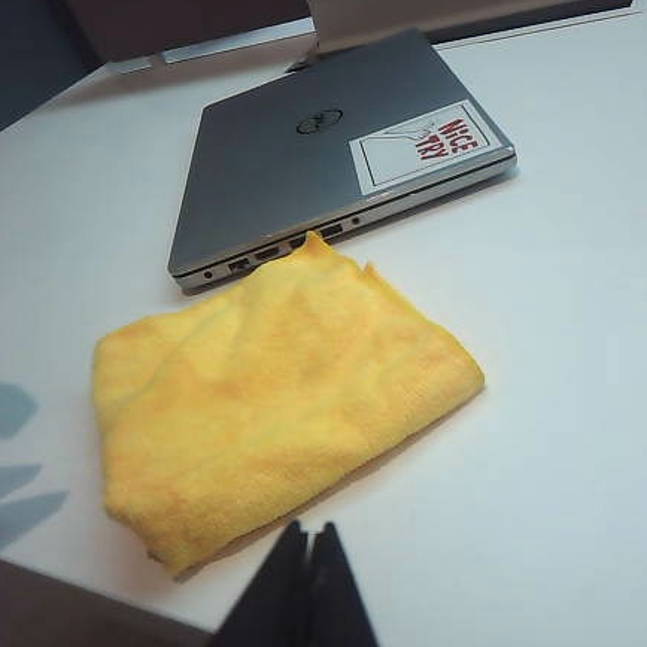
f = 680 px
The lateral offset of the white sticker from the gripper fingertips is 3.8 cm right.
Centering the tool tip on the fluffy yellow-orange microfibre rag calls for a sideways translation of 4.1 cm left.
Distance from the fingertips to the thin silver-grey laptop: 42.1 cm.
